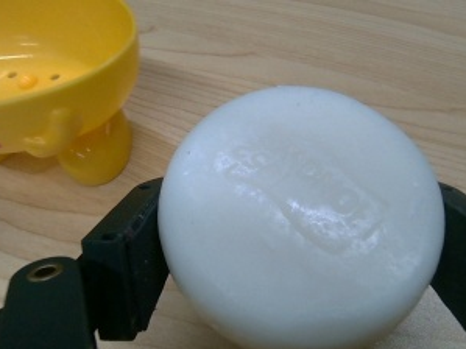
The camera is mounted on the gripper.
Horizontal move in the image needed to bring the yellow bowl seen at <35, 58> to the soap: right.
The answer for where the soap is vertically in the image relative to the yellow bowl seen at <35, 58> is down.
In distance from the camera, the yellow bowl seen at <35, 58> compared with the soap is farther.
